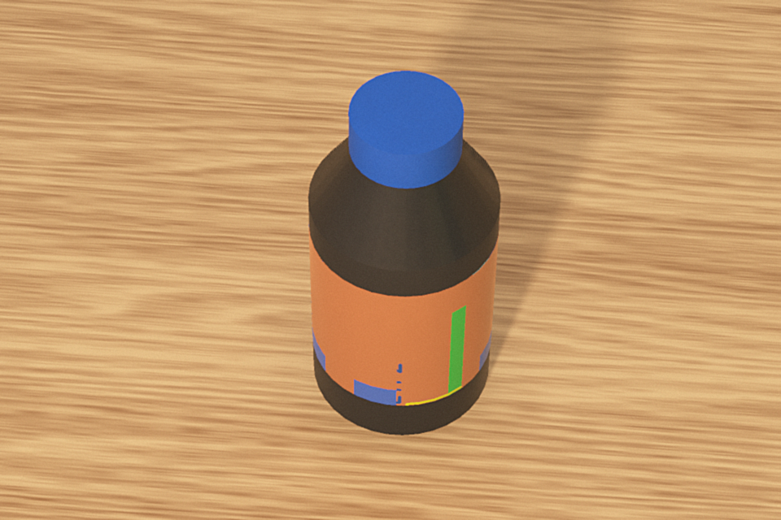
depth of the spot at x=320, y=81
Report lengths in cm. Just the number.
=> 71.8
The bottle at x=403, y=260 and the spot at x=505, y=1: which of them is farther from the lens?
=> spot at x=505, y=1
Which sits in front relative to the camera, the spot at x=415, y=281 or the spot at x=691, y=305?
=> spot at x=415, y=281
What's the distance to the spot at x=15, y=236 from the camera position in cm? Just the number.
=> 67.4
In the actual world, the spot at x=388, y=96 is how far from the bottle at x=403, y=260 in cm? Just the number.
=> 4.3
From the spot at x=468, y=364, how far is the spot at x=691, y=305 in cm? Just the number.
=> 8.4
